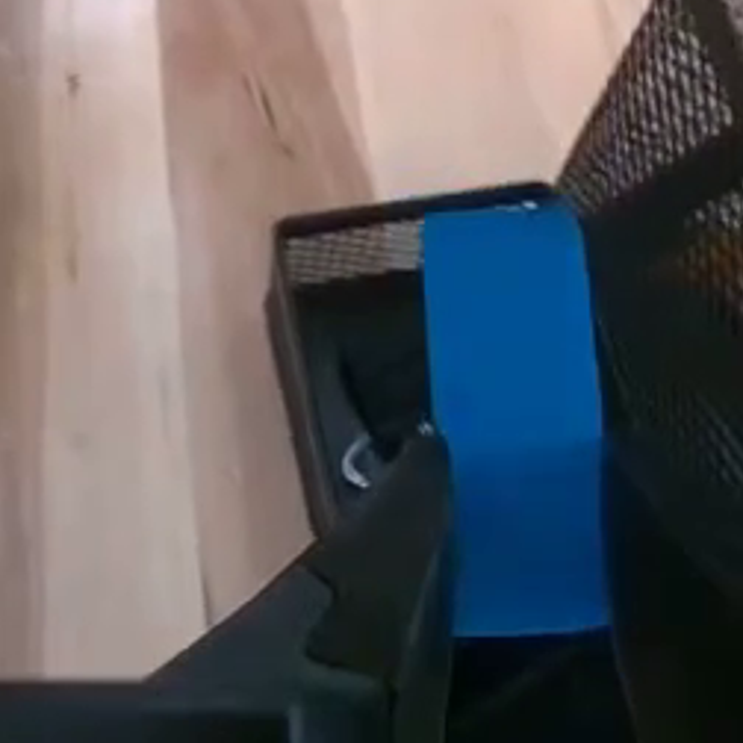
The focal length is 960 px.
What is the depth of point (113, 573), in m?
0.171
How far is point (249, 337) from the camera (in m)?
0.193
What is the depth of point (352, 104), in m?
0.220
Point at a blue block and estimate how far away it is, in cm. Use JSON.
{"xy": [505, 266], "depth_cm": 11.0}
